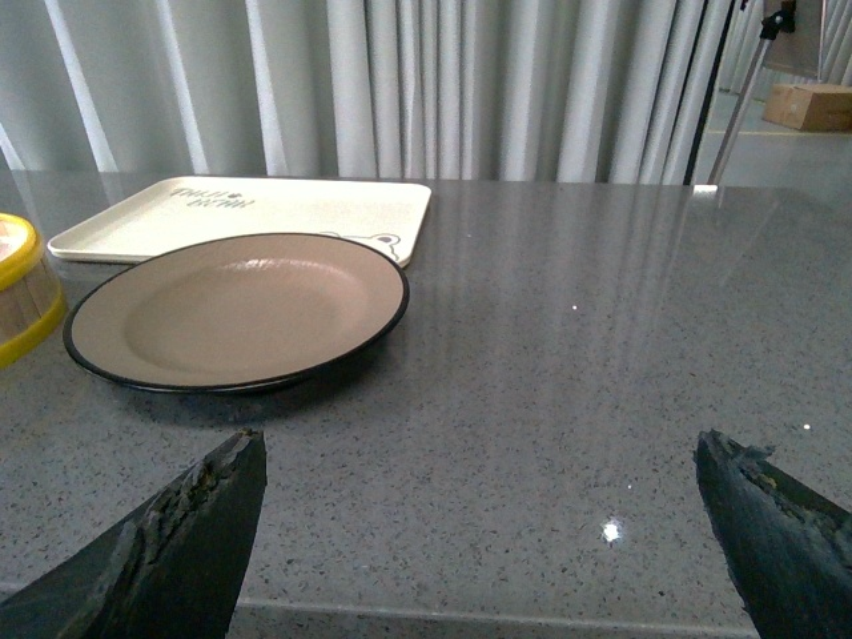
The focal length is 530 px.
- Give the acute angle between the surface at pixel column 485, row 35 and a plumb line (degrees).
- 2 deg
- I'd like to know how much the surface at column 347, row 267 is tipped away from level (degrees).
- 34 deg
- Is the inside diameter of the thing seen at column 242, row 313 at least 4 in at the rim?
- yes
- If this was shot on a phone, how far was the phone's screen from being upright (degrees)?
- 30 deg
